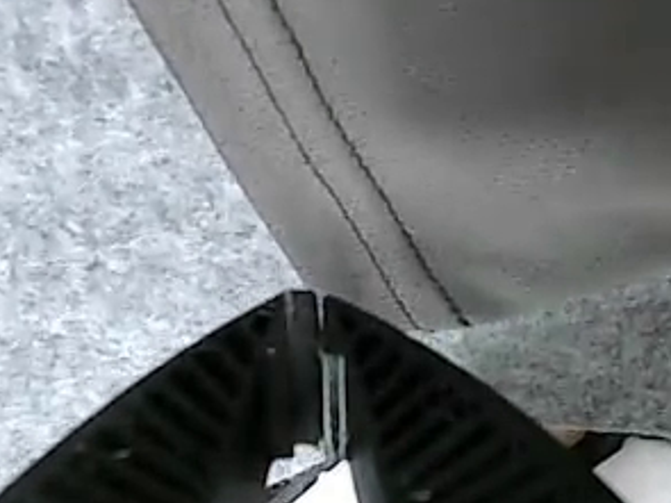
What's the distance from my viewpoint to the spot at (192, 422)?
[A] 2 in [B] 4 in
B
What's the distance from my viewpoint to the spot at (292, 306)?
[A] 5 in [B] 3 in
A
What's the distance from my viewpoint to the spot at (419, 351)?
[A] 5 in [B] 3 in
A
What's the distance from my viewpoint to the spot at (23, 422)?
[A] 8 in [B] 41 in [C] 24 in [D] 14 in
A
